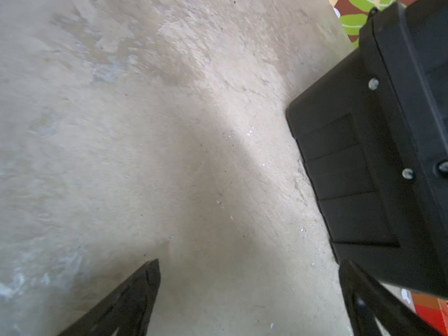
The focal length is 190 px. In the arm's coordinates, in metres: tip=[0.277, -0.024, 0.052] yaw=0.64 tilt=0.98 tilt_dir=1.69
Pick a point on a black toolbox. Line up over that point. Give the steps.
Black toolbox: at (406, 126)
Where the gripper would land: (214, 262)
Offset right in the picture ≈ 0.079 m
Offset up in the picture ≈ 0.077 m
Picture right, in the arm's axes = (cos(yaw), sin(yaw)) = (cos(0.64), sin(0.64)) = (0.802, 0.597)
Picture up, in the arm's axes = (-sin(yaw), cos(yaw)) = (-0.597, 0.802)
Move = offset right × picture right + offset up × picture up = 0.079 × (0.802, 0.597) + 0.077 × (-0.597, 0.802) = (0.017, 0.109) m
Target = tip + move = (0.277, -0.024) + (0.017, 0.109) = (0.294, 0.085) m
Length of the move = √(0.017² + 0.109²) = 0.110 m
Lined up before the move (within 0.02 m)? 0.110 ≥ 0.02, so no
